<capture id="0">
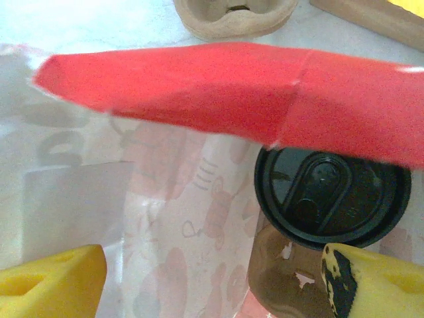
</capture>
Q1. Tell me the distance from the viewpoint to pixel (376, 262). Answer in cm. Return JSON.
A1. {"answer_cm": 7.4}

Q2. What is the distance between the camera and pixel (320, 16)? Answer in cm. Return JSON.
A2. {"answer_cm": 25.4}

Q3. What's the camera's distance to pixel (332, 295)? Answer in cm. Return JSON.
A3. {"answer_cm": 8.6}

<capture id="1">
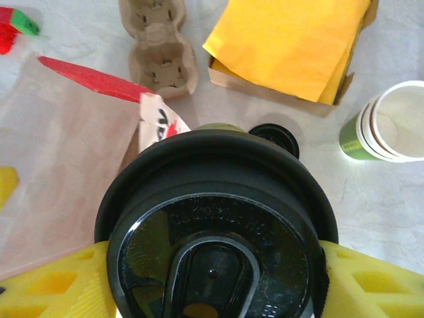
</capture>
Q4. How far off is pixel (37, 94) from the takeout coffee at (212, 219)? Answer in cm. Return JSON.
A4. {"answer_cm": 22.8}

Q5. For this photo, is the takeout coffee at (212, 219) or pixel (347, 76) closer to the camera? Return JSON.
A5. {"answer": "takeout coffee at (212, 219)"}

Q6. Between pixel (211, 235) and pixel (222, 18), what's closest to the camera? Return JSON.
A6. {"answer": "pixel (211, 235)"}

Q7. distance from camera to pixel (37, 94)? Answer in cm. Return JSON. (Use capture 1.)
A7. {"answer_cm": 23.0}

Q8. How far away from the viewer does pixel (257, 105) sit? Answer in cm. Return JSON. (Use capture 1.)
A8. {"answer_cm": 44.7}

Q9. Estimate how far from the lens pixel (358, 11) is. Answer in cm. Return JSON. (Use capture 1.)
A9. {"answer_cm": 40.4}

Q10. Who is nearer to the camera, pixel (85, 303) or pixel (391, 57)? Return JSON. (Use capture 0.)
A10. {"answer": "pixel (85, 303)"}

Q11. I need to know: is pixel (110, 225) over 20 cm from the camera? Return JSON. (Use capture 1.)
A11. {"answer": false}

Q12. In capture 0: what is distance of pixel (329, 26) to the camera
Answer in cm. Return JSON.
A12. {"answer_cm": 25.4}

